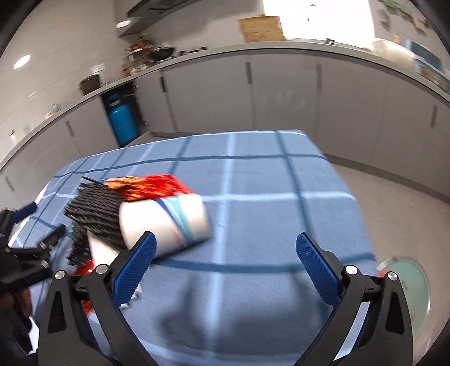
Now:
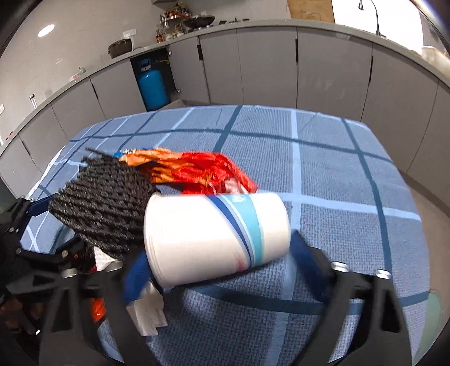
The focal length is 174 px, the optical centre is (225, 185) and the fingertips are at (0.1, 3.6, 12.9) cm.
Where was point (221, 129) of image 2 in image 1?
[173, 157]
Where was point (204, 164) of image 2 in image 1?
[158, 183]
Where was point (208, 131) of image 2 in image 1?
[164, 160]
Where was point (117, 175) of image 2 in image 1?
[104, 194]
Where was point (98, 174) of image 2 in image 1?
[91, 193]
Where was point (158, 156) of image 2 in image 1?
[129, 180]
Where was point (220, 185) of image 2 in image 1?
[169, 195]
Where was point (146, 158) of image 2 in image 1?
[121, 183]
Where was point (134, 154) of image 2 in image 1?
[112, 181]
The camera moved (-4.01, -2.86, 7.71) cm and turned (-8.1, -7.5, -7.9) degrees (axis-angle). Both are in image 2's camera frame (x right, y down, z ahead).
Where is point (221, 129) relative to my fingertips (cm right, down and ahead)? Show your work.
In image 1: (173, 157)
Lens distortion: too large to triangulate
Depth by eye ~ 26.8 cm
Right of the camera ~ -0.6 cm
Down from the camera ~ -8.9 cm
Offset = (right, down, depth) - fingertips = (-0.6, -8.9, 26.8) - (0.1, 3.6, 12.9) = (-0.7, -12.5, 13.9) cm
Between the fingers? no
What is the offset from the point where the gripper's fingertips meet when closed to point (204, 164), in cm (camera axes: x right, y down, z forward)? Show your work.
In image 1: (158, 183)
Lens distortion: too large to triangulate
Depth by eye ~ 17.3 cm
Right of the camera = (x - centre x) * depth / focal length = (204 - 225) * 17.3 / 174 = -2.1 cm
Down from the camera = (y - centre y) * depth / focal length = (164 - 185) * 17.3 / 174 = -2.1 cm
Offset = (right, down, depth) - fingertips = (-2.1, -2.1, 17.3) - (0.1, 3.6, 12.9) = (-2.2, -5.7, 4.4) cm
Between the fingers? no
